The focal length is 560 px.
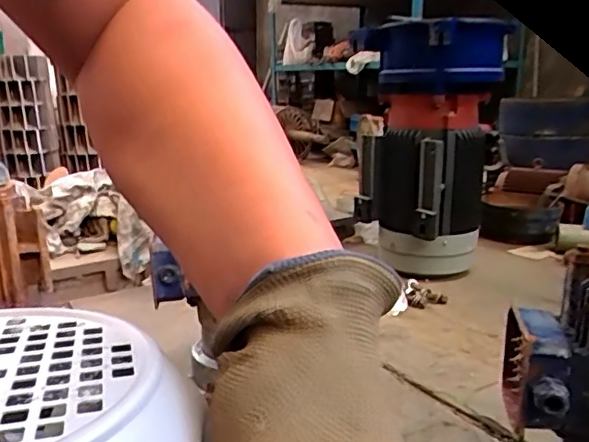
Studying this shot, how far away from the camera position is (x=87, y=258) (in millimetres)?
1436

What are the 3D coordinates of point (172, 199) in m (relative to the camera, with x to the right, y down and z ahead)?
(-0.060, -0.011, 0.273)

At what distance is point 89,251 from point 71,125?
1.15 meters

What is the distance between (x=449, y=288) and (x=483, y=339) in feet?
0.92

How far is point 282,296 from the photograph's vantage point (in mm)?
207

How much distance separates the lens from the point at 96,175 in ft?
5.43

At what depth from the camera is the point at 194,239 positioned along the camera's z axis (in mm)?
263

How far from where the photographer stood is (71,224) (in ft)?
4.91

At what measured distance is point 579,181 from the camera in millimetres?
2247

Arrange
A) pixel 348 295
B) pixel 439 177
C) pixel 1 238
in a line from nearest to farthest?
1. pixel 348 295
2. pixel 1 238
3. pixel 439 177

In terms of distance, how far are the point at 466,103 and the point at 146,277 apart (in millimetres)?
969

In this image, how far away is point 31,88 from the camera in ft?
7.23

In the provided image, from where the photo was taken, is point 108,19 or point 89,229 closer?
point 108,19

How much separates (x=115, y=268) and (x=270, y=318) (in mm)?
1286

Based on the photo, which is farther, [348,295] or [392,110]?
[392,110]

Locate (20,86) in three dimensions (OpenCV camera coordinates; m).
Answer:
(-1.072, -0.526, 2.178)

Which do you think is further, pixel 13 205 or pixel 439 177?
pixel 439 177

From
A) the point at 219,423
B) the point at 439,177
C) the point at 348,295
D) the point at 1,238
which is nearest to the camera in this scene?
the point at 219,423

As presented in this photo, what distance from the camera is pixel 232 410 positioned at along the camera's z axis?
0.610ft

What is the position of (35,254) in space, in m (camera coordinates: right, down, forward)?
(-0.445, 0.058, 0.957)

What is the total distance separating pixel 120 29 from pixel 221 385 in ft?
0.70

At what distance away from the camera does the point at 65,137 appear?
7.877 ft

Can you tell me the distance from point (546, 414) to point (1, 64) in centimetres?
230.7
